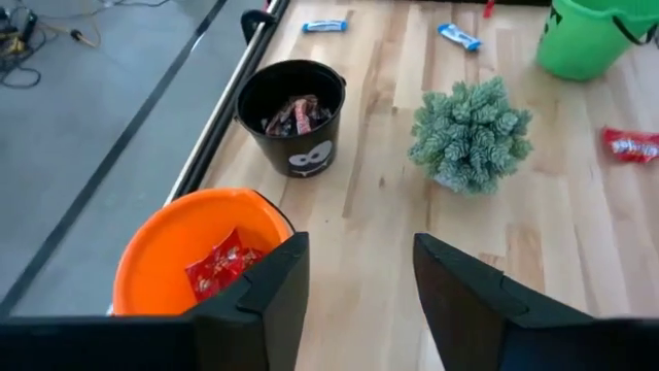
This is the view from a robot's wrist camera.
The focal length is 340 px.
**Question:** Is the black bucket at [290, 114] at a distance of less than 300 mm from the tips of the gripper fingers? Reply YES or NO.
**Answer:** NO

**Question:** In this wrist-cam shot, is the orange bucket at [197, 259] right of the fingers? Reply YES or NO.
**Answer:** NO

**Question:** Tool tip moves 600 mm along its heading. Still short of the orange bucket at [197, 259] afterwards? Reply YES or NO.
**Answer:** NO

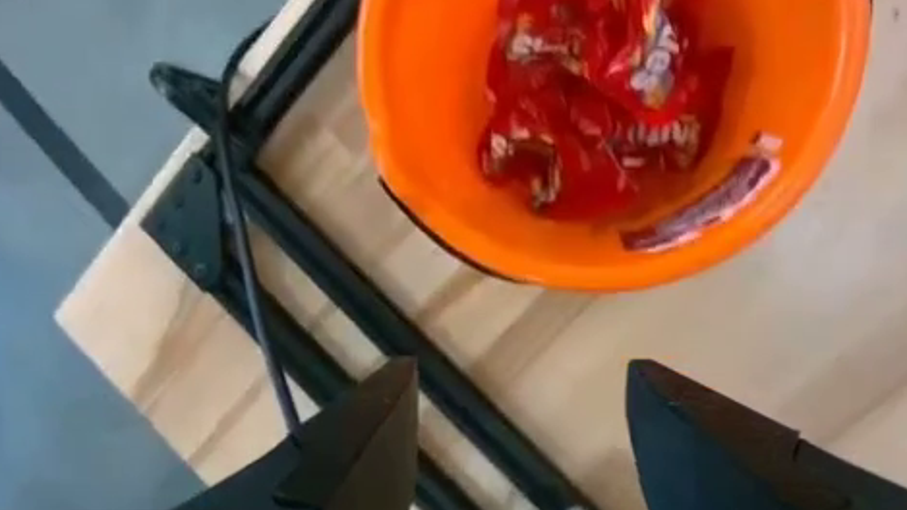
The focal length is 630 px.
**Question:** Is the orange bucket at [426, 116] at a distance of less than 300 mm from the tips of the gripper fingers? Reply YES or NO.
**Answer:** YES

**Question:** In this wrist-cam shot, is the black frame rail at [329, 290] right of the fingers? Reply YES or NO.
**Answer:** NO

**Question:** Tool tip moves 400 mm along its heading. Still short of the black frame rail at [329, 290] afterwards? Reply YES or NO.
**Answer:** NO

